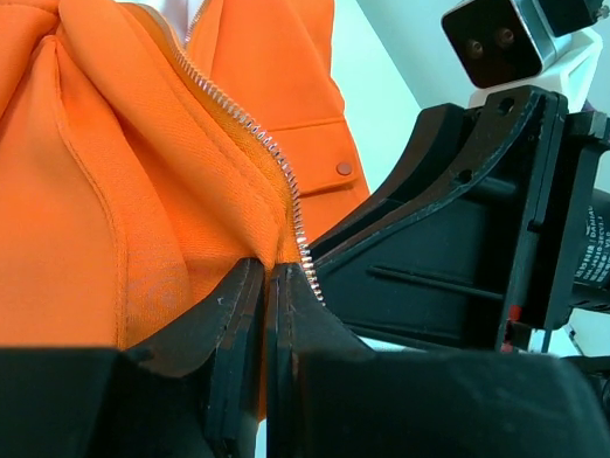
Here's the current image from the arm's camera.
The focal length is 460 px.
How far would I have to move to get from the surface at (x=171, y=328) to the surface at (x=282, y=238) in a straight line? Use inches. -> ~2.2 inches
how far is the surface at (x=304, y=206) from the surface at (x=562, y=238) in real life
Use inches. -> ~11.1 inches
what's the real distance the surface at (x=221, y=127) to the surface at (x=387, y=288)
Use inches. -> ~3.2 inches
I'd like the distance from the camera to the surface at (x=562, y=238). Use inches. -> ~6.8 inches
